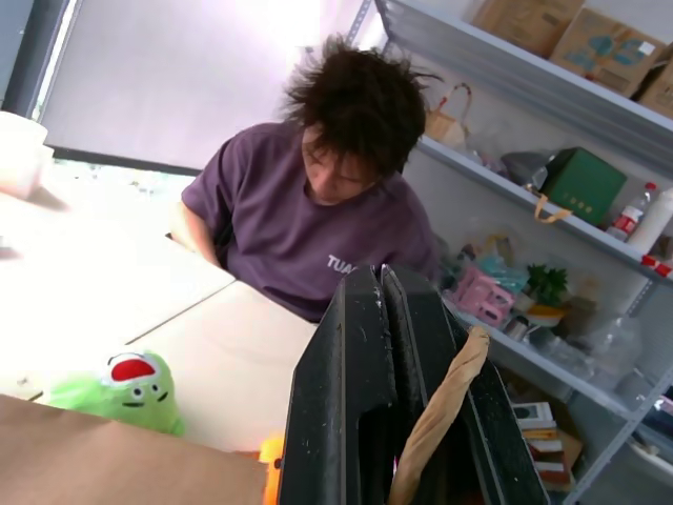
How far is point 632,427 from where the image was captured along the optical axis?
1422 mm

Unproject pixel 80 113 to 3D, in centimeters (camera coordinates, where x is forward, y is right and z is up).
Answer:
(89.4, -55.7, 30.6)

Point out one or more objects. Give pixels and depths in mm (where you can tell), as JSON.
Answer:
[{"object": "tan cord handle", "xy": [435, 417]}, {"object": "purple shirt", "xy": [304, 236], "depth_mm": 867}]

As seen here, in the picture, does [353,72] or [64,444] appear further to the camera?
[353,72]

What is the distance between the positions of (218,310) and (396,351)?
20.16 inches

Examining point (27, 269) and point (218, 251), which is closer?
point (27, 269)

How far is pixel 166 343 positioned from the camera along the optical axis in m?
0.43

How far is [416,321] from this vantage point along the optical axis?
2.72 inches

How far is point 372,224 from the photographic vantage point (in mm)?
840

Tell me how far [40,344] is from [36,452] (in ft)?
0.50

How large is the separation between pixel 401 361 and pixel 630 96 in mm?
1626

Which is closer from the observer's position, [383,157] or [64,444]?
[64,444]

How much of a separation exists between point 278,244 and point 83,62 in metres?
0.55

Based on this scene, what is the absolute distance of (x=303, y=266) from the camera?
0.88 metres

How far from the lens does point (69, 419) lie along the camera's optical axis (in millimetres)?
251

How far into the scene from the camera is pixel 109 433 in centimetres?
25.6

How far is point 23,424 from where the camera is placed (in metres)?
0.23

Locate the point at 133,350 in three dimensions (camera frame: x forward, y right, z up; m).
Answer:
(0.321, -0.158, -0.076)
